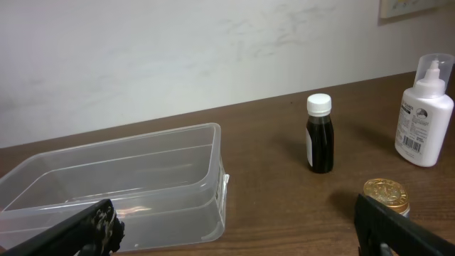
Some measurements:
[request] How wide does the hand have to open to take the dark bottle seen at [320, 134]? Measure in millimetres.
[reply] That'd be about 36 mm.
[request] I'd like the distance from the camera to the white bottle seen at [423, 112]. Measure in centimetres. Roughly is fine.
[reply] Looks like 28 cm.
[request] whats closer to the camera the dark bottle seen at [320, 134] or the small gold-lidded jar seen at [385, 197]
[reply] That's the small gold-lidded jar.
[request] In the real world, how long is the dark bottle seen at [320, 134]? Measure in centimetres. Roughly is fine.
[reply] Best guess, 12 cm.
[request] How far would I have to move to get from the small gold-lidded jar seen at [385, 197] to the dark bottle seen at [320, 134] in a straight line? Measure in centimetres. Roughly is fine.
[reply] approx 11 cm
